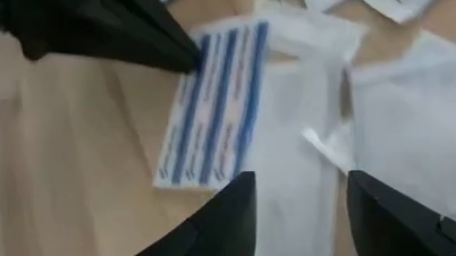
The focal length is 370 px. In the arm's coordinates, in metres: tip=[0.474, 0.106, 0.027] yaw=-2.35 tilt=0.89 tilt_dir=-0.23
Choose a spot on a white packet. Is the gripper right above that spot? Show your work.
White packet: at (294, 171)
Where the gripper would land: (350, 207)
Offset right in the image ≈ -0.022 m
Offset up in the image ≈ 0.015 m
Image right, in the arm's axes = (cos(yaw), sin(yaw)) = (cos(-2.35), sin(-2.35)) = (-0.703, -0.711)
Image up, in the arm's axes = (-sin(yaw), cos(yaw)) = (0.711, -0.703)
Move = offset right × image right + offset up × image up = -0.022 × (-0.703, -0.711) + 0.015 × (0.711, -0.703) = (0.026, 0.005) m
Goal = tip + move = (0.474, 0.106) + (0.026, 0.005) = (0.500, 0.111) m
Length of the move = √(0.026² + 0.005²) = 0.026 m
Lined up (within 0.02 m)? 0.026 ≥ 0.02, so no
